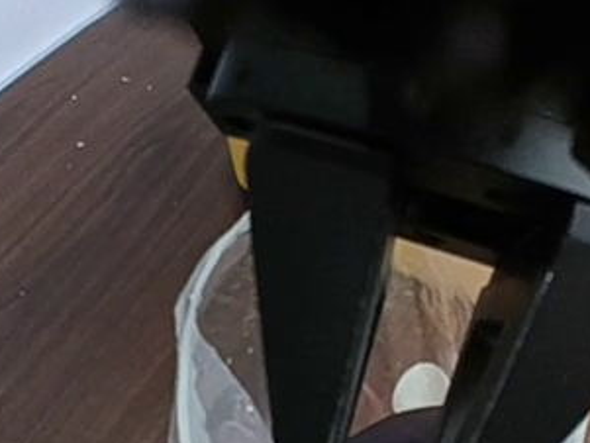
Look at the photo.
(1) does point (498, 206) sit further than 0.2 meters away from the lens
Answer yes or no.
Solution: no
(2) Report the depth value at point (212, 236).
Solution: The camera is 0.530 meters from point (212, 236).
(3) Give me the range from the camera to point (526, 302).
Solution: Close to 0.083 meters.
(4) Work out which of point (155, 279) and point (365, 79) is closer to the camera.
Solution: Point (365, 79).
